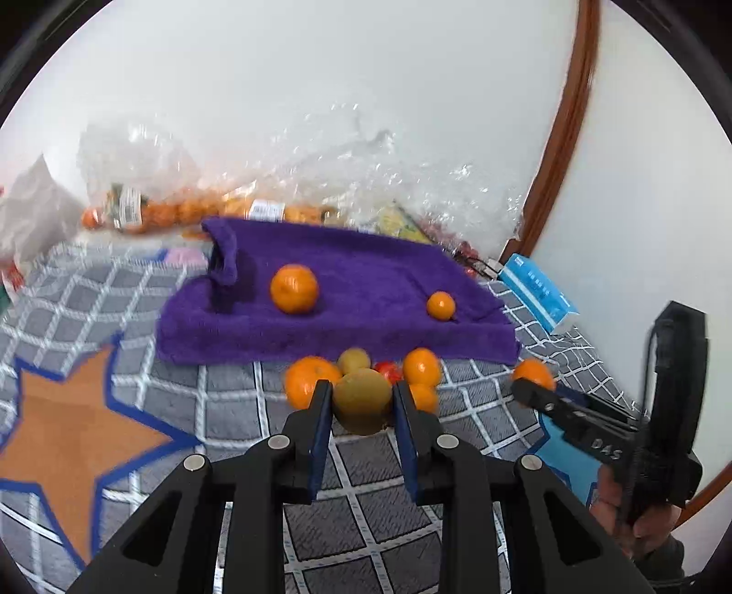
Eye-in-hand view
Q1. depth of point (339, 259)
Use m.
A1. Roughly 0.371 meters from the viewpoint.

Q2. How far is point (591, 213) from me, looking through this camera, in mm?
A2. The depth is 479 millimeters.

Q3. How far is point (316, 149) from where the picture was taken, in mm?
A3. The depth is 381 millimeters.

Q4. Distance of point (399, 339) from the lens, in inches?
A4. Estimated at 9.2 inches.

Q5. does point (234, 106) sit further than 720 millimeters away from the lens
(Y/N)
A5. N.

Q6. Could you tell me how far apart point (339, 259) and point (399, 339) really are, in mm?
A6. They're about 178 millimeters apart.

